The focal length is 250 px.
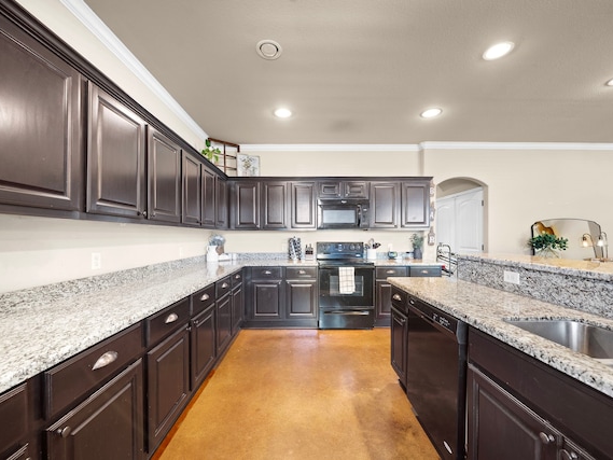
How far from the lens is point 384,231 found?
13.1ft

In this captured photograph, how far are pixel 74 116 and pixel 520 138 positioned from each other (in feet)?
16.7

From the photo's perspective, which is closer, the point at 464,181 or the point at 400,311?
the point at 400,311

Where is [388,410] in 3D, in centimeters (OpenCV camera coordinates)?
(62, 136, 187)

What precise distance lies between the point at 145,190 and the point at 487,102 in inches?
136

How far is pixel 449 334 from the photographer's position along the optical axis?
1.30 meters

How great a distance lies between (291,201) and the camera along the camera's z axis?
3744mm

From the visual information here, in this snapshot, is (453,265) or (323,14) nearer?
(323,14)

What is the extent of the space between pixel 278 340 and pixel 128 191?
2322 millimetres

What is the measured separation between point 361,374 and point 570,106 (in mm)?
3712

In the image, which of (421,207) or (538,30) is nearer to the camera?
(538,30)

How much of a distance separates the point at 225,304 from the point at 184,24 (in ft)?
7.72

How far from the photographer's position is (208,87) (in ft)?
7.95

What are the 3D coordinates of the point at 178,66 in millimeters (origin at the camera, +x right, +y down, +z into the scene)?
(-1092, -1392, 2108)

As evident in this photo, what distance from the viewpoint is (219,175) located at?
3.29 metres

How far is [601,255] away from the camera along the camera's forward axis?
3.95 meters

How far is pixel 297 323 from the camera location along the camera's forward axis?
3.43 meters

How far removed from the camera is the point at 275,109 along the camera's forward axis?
2849 millimetres

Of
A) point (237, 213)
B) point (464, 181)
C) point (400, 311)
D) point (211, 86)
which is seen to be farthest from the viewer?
point (464, 181)

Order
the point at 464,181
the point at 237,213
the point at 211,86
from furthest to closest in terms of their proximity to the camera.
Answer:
the point at 464,181
the point at 237,213
the point at 211,86

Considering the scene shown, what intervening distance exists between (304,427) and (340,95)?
293cm

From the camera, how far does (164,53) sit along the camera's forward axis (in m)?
1.96

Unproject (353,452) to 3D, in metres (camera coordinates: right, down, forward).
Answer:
(0.29, 1.37, 1.52)
